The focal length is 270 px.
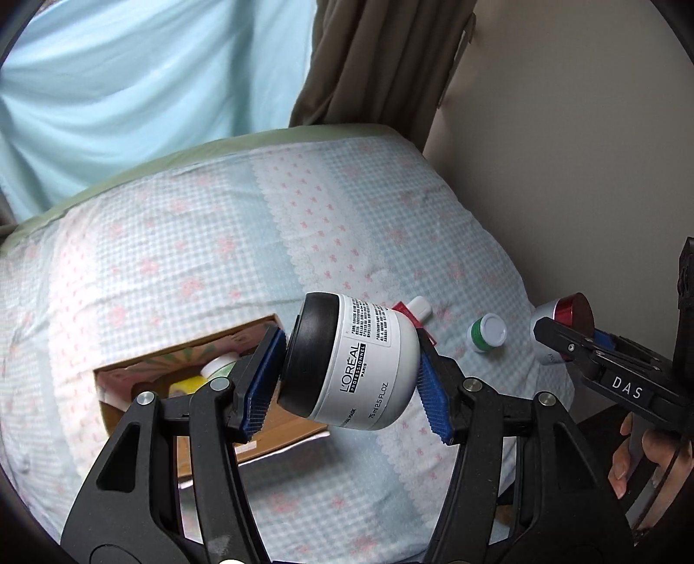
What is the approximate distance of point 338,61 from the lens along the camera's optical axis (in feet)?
1.883

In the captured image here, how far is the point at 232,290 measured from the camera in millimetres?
444

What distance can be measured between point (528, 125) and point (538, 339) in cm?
70.2

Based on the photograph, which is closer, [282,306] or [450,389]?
[450,389]

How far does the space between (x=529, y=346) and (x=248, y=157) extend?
2.705 ft

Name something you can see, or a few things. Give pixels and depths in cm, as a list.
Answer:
- box (277,427): 34.0 cm
- white jar (373,364): 8.4 cm
- bedspread (195,238): 47.6 cm

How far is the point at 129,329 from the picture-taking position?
35.7cm

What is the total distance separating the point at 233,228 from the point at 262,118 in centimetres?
58.3

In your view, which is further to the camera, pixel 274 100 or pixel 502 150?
pixel 274 100

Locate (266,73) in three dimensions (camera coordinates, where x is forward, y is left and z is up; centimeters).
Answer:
(69.1, 26.7, 63.8)

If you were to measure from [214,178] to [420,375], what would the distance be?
628 mm

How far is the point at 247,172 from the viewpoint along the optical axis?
58.2 centimetres

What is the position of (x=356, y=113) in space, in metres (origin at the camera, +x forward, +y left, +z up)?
(0.788, -0.034, 0.506)

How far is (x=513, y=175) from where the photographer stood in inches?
26.11

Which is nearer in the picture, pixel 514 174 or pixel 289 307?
pixel 289 307

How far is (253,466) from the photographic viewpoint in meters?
0.309

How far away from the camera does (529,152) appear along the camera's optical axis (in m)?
0.583

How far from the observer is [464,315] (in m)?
0.518
